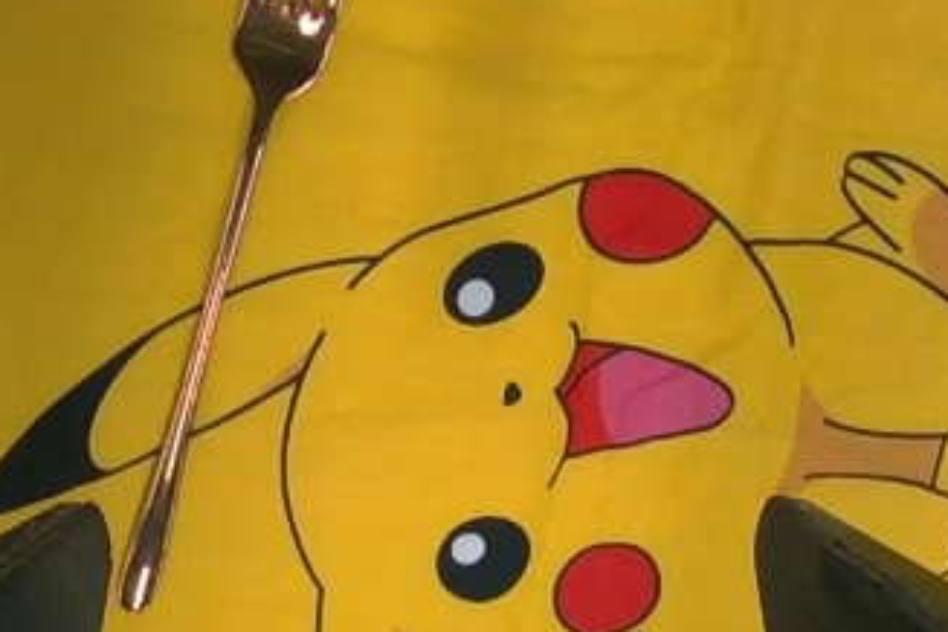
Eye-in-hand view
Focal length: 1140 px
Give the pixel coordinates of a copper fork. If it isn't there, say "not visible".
(227,239)
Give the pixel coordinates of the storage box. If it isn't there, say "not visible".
not visible
